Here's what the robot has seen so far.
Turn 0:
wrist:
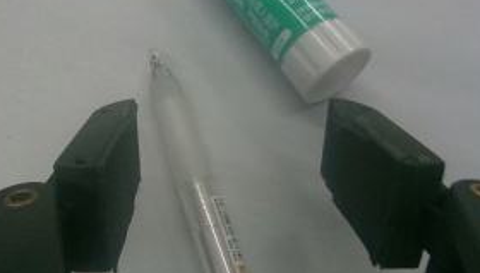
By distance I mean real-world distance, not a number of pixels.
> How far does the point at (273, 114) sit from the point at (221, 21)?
46 mm
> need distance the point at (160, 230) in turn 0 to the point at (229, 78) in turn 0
59 mm
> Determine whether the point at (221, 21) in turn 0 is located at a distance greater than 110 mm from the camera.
yes
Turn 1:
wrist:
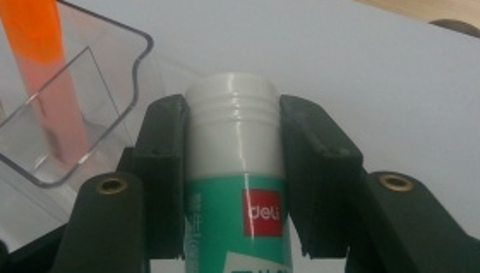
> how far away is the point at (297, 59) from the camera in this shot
263 mm
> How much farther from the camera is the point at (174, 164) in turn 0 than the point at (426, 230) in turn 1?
59 mm
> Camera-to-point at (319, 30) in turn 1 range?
280 mm
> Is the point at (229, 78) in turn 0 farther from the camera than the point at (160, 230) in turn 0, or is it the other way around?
the point at (229, 78) in turn 0
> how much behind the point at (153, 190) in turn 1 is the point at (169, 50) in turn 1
194 mm
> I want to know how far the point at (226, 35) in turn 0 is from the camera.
145 mm
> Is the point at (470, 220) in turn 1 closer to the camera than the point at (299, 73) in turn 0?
no
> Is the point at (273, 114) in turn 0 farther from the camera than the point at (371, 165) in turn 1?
no
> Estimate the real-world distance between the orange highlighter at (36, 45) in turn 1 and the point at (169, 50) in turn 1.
134 mm
